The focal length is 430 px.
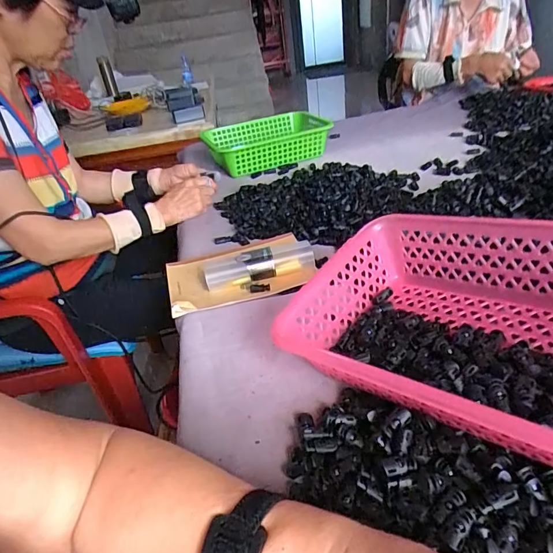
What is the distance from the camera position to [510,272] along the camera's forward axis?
42.1 centimetres

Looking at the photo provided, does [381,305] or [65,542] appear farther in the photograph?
[381,305]

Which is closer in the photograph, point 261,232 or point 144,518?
point 144,518

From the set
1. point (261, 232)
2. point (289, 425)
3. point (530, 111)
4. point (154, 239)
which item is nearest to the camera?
point (289, 425)

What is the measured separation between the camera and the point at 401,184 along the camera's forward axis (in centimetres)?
85.1

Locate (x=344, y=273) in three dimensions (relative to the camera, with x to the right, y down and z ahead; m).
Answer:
(0.075, -0.003, 0.471)

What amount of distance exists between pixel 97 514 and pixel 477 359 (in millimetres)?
313

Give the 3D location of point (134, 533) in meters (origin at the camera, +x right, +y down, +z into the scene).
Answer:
(-0.088, 0.160, 0.267)

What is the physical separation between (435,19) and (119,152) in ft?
4.094

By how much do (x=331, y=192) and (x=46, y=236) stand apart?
1.585 ft

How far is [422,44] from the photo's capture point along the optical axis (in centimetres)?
132.0

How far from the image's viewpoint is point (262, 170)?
102.3 centimetres

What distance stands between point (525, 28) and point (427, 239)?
1302mm

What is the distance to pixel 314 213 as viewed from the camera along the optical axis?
2.391 feet

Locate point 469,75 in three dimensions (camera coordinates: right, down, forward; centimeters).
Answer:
(56.2, -58.5, 124.7)

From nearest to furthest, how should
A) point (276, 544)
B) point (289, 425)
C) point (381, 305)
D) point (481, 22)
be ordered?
point (276, 544)
point (289, 425)
point (381, 305)
point (481, 22)

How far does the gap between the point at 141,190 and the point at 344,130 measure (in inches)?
23.55

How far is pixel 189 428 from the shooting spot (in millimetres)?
399

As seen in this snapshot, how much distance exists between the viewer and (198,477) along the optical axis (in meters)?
0.292

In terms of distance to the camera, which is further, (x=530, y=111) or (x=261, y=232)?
(x=530, y=111)

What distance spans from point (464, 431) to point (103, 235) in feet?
2.109

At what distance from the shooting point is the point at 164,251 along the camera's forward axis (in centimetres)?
82.9

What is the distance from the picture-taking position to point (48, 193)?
75.6cm
